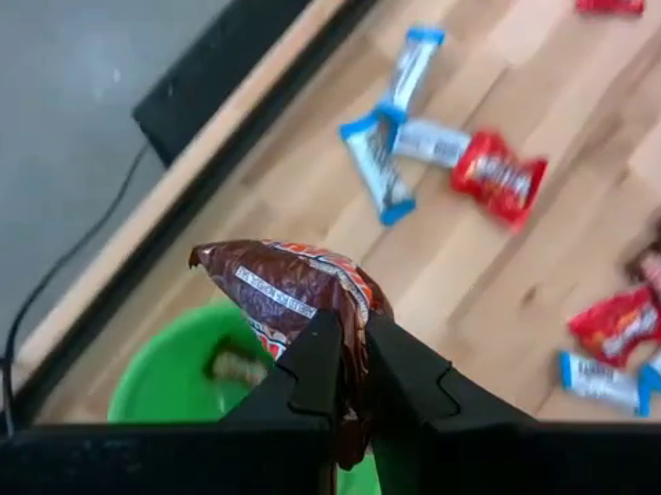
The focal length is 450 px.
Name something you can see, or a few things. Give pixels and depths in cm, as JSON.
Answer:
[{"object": "green basket", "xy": [175, 399], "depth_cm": 31.6}, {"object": "brown candy", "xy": [294, 288], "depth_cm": 11.8}]

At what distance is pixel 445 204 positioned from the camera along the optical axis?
0.405 meters

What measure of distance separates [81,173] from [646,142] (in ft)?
3.962

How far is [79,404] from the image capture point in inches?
14.39

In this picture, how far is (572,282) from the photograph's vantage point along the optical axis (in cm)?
41.9

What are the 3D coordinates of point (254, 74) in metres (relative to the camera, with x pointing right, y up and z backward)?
(-0.067, 0.150, -0.385)

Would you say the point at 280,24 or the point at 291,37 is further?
the point at 280,24

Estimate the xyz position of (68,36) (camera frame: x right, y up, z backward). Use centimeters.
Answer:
(-70.5, 56.8, -116.0)

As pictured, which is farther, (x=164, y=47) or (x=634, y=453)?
(x=164, y=47)

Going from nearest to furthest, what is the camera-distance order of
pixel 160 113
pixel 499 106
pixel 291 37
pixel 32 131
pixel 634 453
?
1. pixel 634 453
2. pixel 291 37
3. pixel 499 106
4. pixel 160 113
5. pixel 32 131

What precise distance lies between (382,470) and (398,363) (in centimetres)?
2.1

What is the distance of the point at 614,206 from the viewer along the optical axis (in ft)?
1.394

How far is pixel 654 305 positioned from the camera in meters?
0.408

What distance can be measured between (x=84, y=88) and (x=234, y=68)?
2.225ft

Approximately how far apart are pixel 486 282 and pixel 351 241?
0.422ft

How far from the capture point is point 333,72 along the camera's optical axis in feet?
1.294

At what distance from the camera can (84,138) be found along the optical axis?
3.801 feet

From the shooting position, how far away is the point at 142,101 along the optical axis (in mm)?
711
